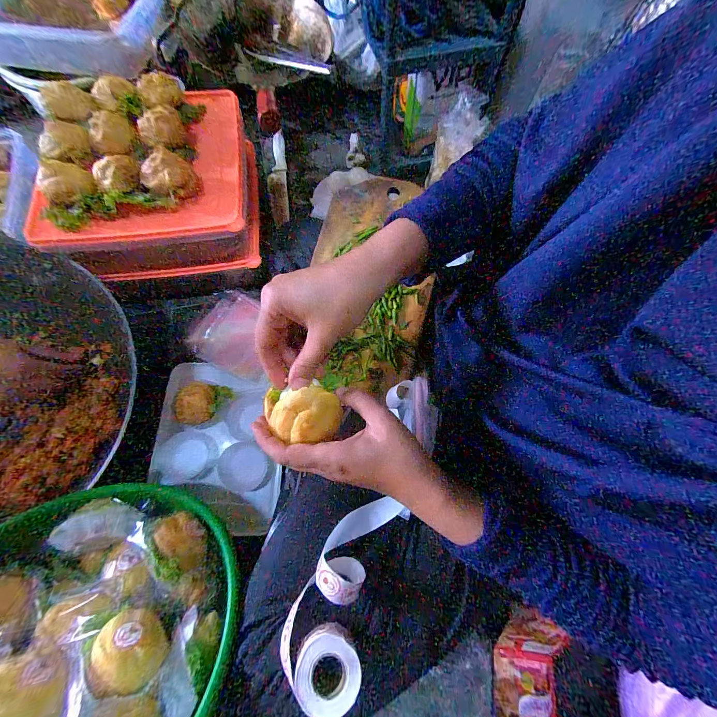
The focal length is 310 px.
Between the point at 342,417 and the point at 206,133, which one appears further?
the point at 206,133

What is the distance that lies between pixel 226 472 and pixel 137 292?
324mm

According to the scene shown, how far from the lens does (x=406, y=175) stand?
0.674 metres

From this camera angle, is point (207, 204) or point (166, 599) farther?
point (207, 204)

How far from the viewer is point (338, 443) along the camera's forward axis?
25.1cm

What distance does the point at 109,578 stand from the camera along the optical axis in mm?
336

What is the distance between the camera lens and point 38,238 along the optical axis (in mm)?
418

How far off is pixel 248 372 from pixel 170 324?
5.90 inches

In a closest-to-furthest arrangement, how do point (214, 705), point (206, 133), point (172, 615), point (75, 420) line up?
point (214, 705) < point (172, 615) < point (75, 420) < point (206, 133)

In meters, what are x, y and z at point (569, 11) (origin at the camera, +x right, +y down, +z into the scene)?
(0.294, -0.483, 0.438)

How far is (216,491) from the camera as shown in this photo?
457 millimetres

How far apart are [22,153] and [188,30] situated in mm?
409

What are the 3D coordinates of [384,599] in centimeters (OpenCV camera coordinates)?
(2.4, 23.0, 29.9)

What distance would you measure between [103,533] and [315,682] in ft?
0.871

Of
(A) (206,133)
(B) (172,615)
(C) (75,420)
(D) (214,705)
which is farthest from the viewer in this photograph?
(A) (206,133)

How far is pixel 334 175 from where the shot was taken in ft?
2.072

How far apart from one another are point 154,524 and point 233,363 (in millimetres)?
257

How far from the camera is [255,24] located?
25.96 inches

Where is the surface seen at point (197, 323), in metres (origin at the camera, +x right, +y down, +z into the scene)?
(-0.274, -0.060, 0.537)

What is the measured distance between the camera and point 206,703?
0.260m

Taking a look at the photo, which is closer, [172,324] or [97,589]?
[97,589]

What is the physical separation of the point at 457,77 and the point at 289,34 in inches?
16.94

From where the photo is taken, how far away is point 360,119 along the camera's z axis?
645mm
